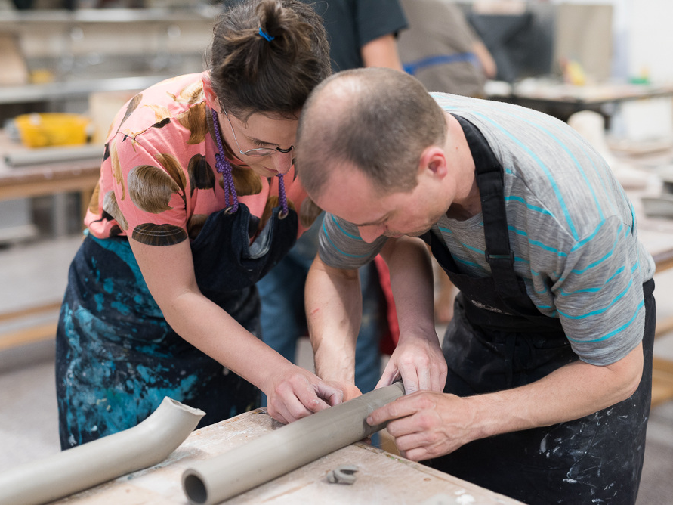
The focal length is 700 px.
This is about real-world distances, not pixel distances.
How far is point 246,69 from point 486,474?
0.89 meters

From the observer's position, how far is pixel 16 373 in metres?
3.08

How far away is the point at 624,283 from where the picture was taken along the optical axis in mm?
1013

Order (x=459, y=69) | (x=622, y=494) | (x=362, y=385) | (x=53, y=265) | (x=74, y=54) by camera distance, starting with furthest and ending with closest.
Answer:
(x=74, y=54), (x=53, y=265), (x=459, y=69), (x=362, y=385), (x=622, y=494)

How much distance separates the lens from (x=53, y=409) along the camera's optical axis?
2.76 meters

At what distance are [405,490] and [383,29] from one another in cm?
137

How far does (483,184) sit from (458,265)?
0.24 metres

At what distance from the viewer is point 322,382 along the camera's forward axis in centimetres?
121

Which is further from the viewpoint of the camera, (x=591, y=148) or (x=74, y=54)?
(x=74, y=54)

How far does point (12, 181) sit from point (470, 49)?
70.2 inches

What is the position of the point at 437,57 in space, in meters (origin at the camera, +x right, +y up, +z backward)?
(0.39, 0.75, -2.69)

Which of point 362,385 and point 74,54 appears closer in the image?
point 362,385

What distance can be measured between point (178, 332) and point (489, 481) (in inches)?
26.4

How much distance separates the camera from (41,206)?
5.48m

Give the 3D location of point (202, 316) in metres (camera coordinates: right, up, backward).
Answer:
(-0.24, -0.11, -1.23)

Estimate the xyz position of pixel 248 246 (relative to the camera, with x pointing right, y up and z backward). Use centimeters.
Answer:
(-17, 1, -138)

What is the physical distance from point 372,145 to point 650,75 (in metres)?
6.73

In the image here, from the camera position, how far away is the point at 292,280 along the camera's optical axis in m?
2.05

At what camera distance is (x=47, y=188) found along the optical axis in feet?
8.48

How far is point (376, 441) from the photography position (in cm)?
216

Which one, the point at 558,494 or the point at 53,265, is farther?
the point at 53,265

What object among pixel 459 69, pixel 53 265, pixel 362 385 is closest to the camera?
pixel 362 385

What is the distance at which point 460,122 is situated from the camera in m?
1.05
